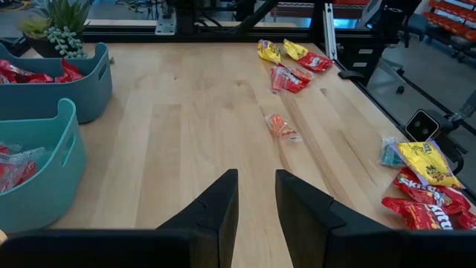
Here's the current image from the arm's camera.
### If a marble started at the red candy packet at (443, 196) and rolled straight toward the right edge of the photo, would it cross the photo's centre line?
no

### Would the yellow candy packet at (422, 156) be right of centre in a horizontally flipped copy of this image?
no

